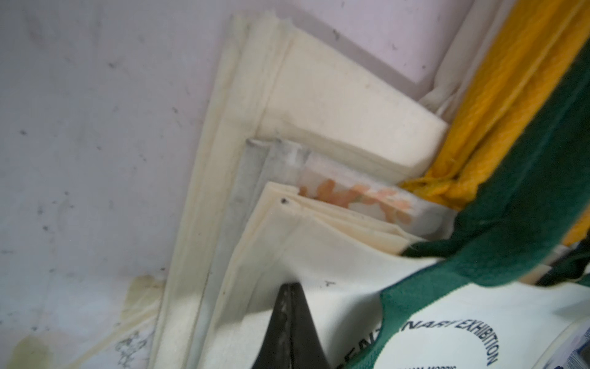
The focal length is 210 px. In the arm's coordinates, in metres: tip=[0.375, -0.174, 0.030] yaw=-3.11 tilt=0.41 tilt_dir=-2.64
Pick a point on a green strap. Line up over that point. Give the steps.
Green strap: pixel (533, 197)
Going straight down, the gripper lands at: (283, 279)
Error right in the picture ≈ 0.071 m
Error up in the picture ≈ 0.050 m
Picture right, in the arm's axes = (cos(yaw), sin(yaw)) = (cos(-3.11), sin(-3.11)) = (-1.000, -0.032)
Picture up, in the arm's axes = (-sin(yaw), cos(yaw)) = (0.032, -1.000)
Move = error right × picture right + error up × picture up = 0.071 × (-1.000, -0.032) + 0.050 × (0.032, -1.000) = (-0.069, -0.052) m
New position = tip + move = (0.375, -0.174) + (-0.069, -0.052) = (0.306, -0.226) m
Distance to move = √((-0.069)² + (-0.052)²) = 0.086 m
Already lined up (within 0.02 m)? 0.086 ≥ 0.02, so no
